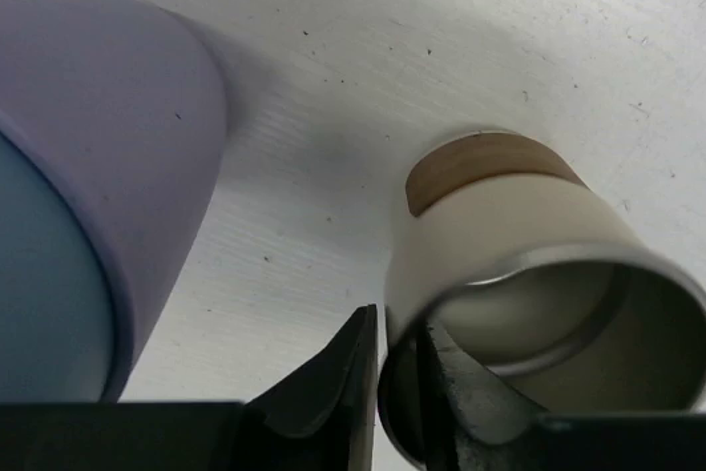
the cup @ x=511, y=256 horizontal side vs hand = Right.
